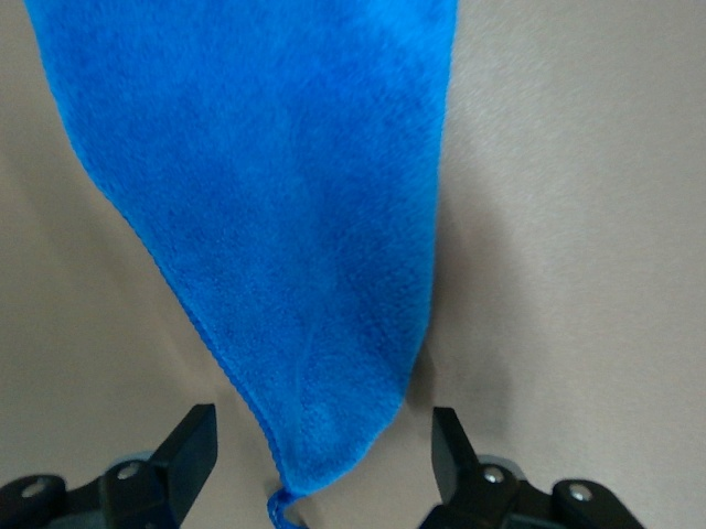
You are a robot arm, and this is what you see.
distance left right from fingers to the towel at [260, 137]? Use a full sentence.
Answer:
The left/right gap between the gripper fingers and the towel measures 21 mm to the left.
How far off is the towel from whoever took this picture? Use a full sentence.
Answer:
Relative to the camera, the towel sits at a depth of 142 mm.
